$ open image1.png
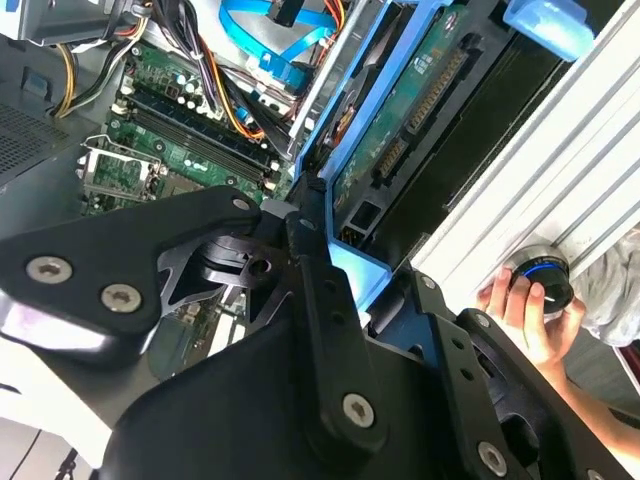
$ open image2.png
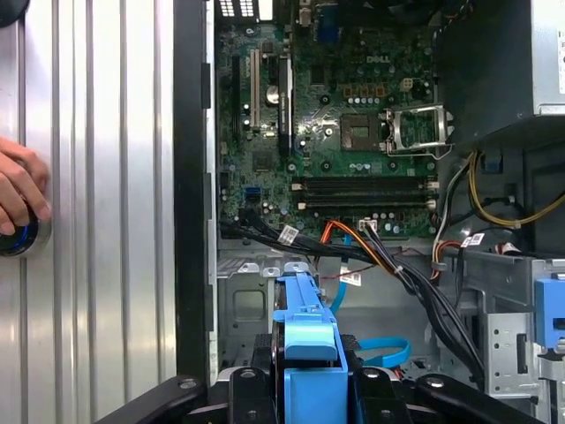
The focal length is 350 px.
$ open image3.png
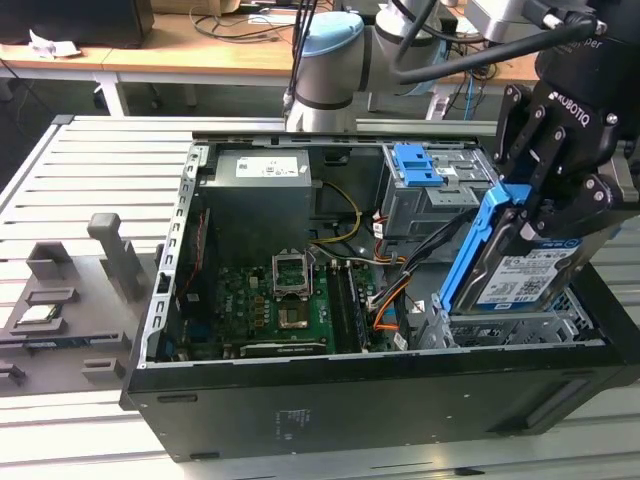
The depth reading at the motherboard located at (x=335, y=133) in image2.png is 15.5 inches.
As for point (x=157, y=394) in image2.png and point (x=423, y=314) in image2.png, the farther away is point (x=423, y=314) in image2.png.
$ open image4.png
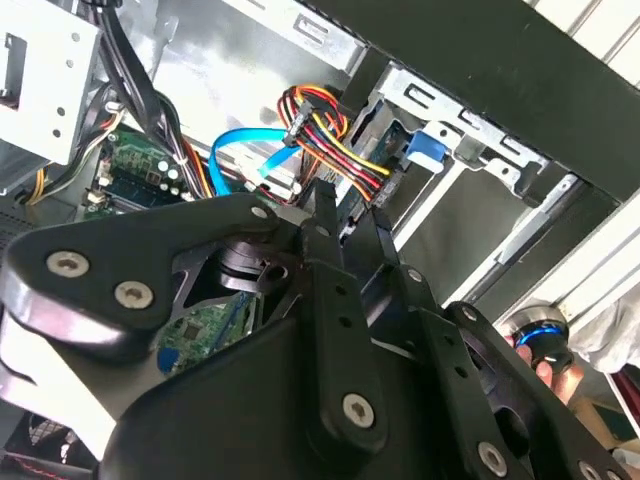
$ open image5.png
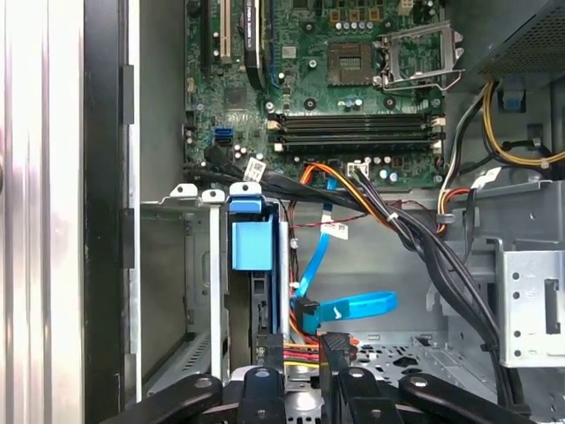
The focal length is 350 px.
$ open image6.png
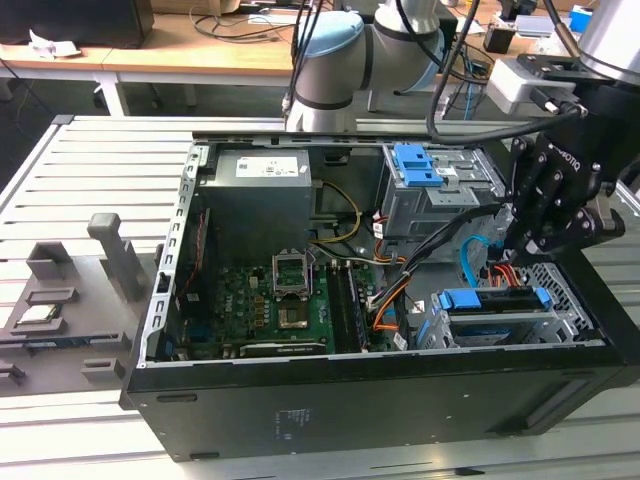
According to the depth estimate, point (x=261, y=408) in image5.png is 3.5 inches from the camera.
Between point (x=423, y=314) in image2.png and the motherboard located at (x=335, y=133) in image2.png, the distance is 9.2 inches.
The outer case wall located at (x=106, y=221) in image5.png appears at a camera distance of 7.0 inches.
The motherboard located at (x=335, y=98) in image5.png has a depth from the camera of 13.1 inches.
